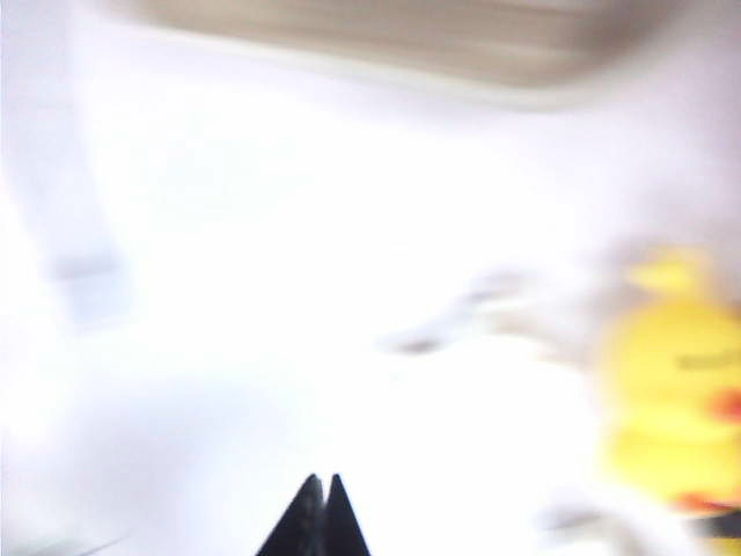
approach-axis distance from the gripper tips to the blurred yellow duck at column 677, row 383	2 in
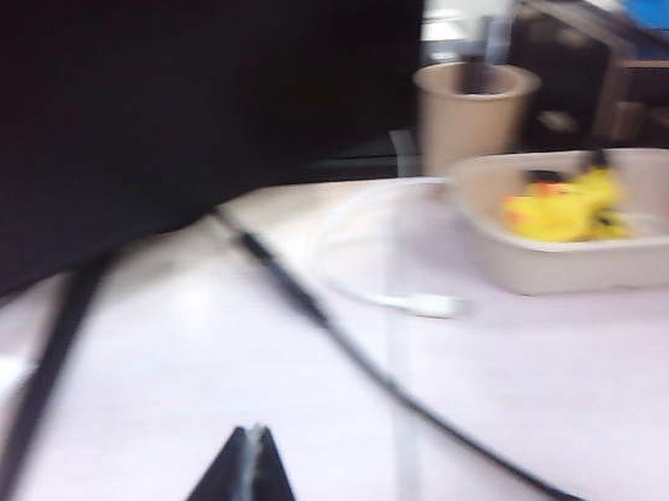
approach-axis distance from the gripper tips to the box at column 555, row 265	8 in
